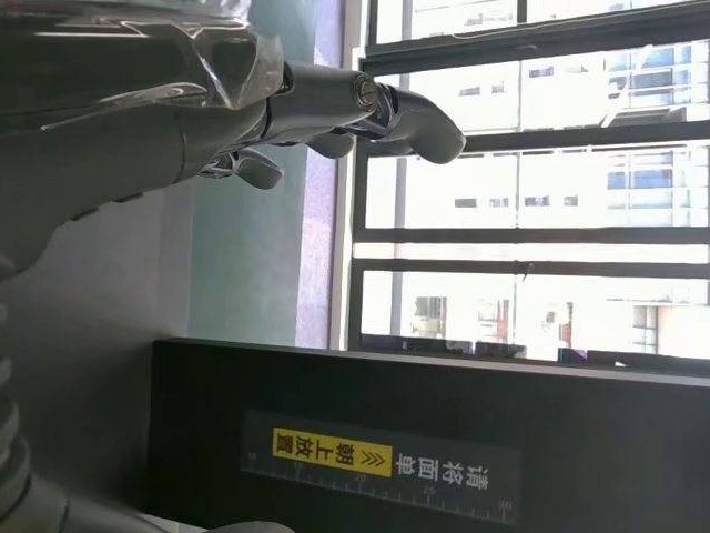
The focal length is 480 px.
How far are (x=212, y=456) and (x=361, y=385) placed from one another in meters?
0.134

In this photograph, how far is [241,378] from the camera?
0.356m

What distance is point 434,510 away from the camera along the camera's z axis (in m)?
0.305

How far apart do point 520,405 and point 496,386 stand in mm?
18

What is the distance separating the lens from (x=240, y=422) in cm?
35.4

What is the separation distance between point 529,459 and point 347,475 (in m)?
0.119

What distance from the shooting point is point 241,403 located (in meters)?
0.355

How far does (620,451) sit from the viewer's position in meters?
0.275

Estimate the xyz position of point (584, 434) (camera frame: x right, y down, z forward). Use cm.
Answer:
(13.3, 9.8, 28.1)

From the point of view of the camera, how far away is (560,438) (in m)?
0.285

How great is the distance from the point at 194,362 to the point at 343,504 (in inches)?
6.01

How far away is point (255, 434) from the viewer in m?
0.350

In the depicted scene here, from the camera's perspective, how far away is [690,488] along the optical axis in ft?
0.861

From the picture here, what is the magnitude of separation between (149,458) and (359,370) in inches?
7.70

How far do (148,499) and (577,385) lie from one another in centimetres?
33.3

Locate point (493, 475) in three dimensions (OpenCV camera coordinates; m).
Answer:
(0.084, 0.128, 0.296)

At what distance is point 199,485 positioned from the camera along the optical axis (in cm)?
36.3

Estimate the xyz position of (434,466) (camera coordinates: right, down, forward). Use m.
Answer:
(0.050, 0.128, 0.307)
